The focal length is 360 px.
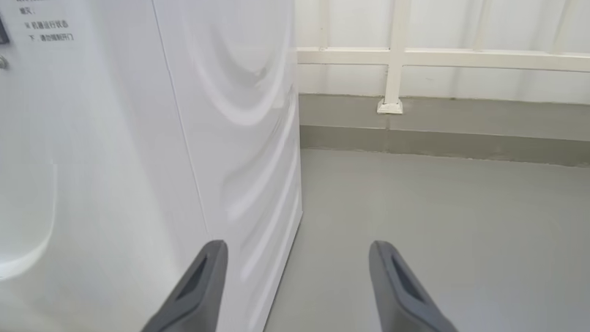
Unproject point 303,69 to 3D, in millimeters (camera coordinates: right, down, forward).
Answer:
(25, -289, 1116)

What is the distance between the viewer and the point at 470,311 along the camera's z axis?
0.54 m

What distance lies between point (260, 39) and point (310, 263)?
401mm

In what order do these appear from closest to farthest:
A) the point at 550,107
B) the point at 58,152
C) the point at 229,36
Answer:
1. the point at 58,152
2. the point at 229,36
3. the point at 550,107

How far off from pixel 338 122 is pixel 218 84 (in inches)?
28.88

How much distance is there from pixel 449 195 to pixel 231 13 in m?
0.67

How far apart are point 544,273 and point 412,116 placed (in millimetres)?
552

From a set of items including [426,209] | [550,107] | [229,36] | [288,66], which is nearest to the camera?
[229,36]

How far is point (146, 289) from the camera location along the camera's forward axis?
0.28 metres

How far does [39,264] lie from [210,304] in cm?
30.6

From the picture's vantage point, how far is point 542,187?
82.5 centimetres

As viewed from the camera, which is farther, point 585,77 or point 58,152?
point 585,77

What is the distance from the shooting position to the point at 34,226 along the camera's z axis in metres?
0.30

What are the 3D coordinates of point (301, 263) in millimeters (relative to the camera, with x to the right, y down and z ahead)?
(13, 177, 647)

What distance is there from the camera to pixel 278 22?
47.4 cm

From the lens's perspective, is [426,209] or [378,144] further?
[378,144]

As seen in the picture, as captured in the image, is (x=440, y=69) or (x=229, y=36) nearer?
(x=229, y=36)

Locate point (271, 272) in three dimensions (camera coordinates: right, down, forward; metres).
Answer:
(-0.035, 0.160, 0.536)

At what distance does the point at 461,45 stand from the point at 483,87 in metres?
0.17

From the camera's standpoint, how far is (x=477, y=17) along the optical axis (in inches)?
36.64

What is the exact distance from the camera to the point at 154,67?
225mm

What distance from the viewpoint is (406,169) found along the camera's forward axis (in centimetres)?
92.5

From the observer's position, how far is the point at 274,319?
54.2 centimetres
